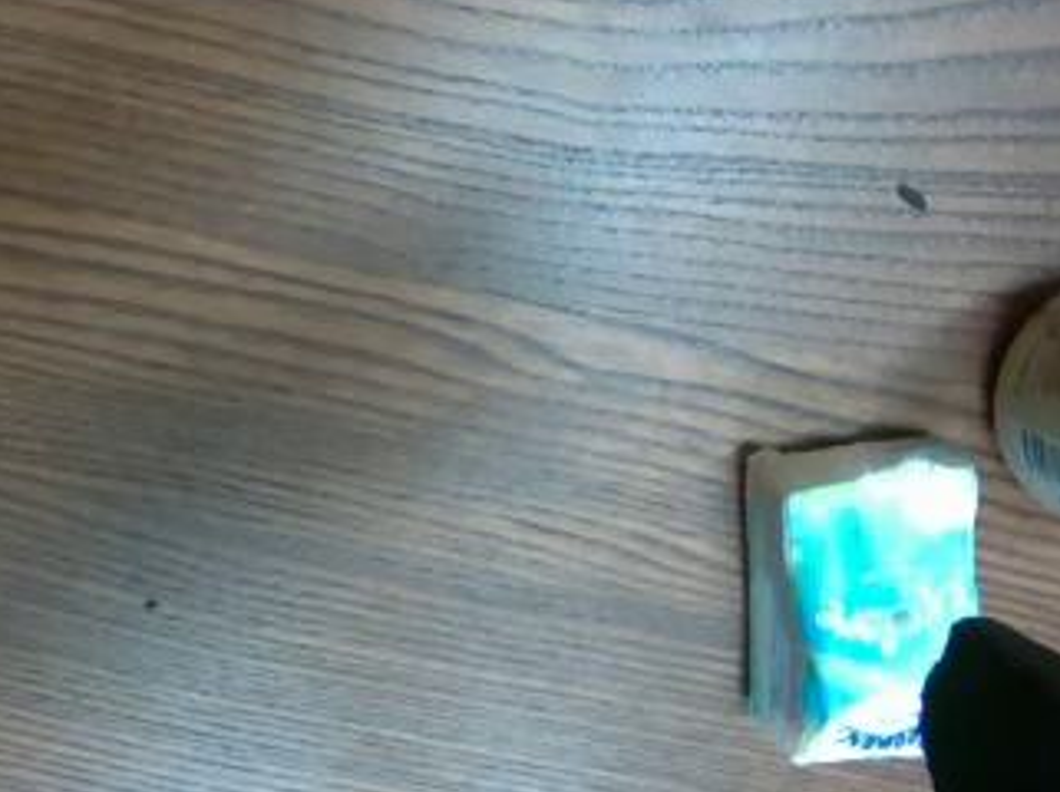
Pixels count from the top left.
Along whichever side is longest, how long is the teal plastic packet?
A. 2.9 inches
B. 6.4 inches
A

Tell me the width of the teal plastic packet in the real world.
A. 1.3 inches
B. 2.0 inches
B

